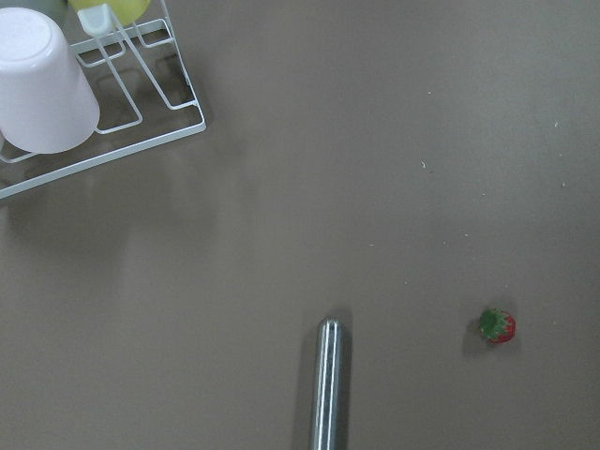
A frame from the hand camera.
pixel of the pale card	not in this picture
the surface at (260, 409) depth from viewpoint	15 in
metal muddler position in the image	(327, 384)
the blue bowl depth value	not in view
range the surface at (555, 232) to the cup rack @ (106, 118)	19 in
